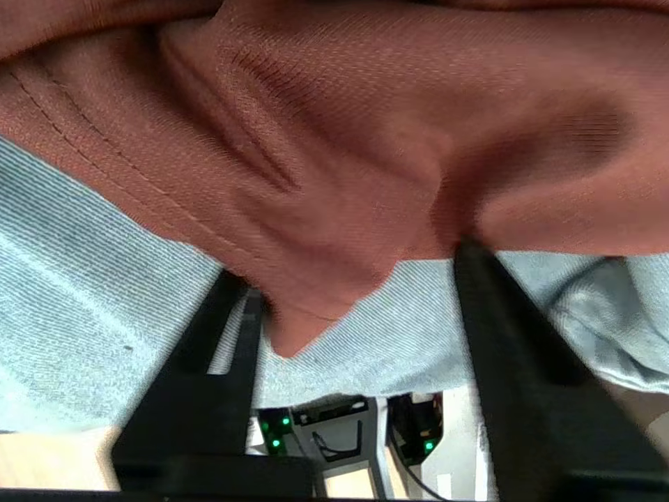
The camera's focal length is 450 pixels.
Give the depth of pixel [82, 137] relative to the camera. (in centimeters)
9.4 centimeters
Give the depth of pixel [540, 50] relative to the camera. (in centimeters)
9.8 centimeters
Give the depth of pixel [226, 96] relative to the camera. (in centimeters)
9.6 centimeters
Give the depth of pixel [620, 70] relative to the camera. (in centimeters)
10.0 centimeters
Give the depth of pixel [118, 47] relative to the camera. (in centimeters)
9.2 centimeters
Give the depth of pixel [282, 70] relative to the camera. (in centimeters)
9.4 centimeters
